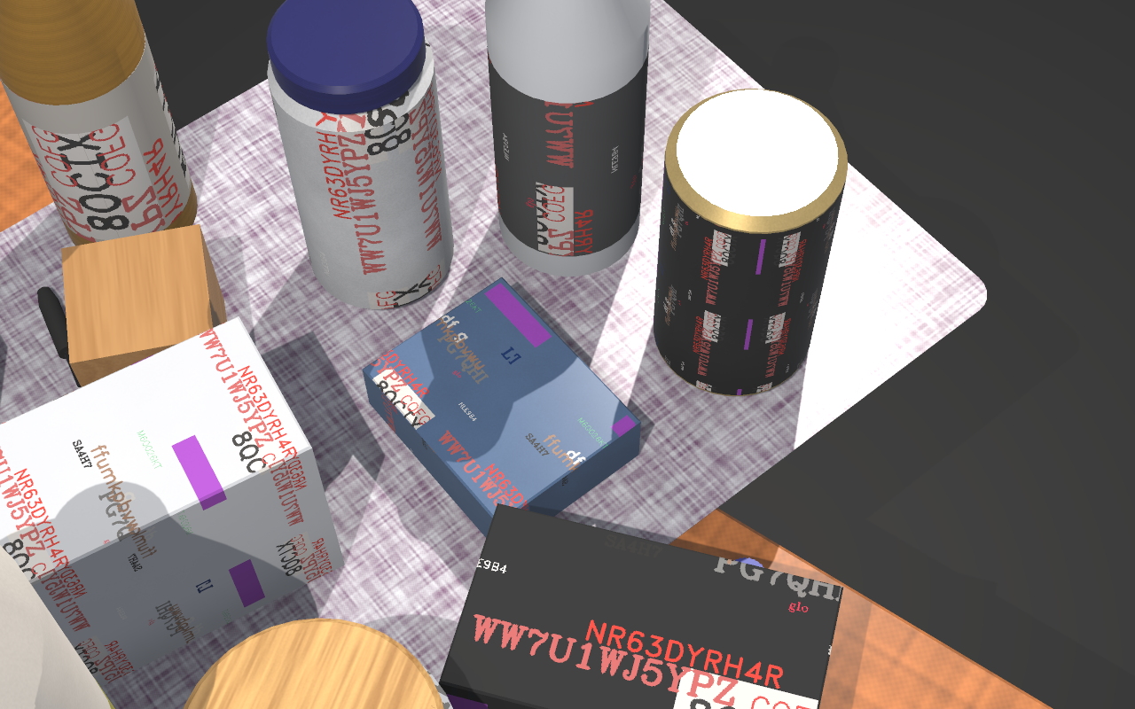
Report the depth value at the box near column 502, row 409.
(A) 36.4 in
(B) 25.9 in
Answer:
(B) 25.9 in
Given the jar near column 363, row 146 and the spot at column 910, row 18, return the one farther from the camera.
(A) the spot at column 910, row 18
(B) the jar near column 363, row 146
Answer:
(A) the spot at column 910, row 18
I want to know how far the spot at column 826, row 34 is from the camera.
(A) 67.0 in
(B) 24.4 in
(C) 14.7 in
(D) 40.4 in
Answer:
(A) 67.0 in
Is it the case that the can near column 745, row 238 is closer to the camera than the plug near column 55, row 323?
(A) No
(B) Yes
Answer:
(B) Yes
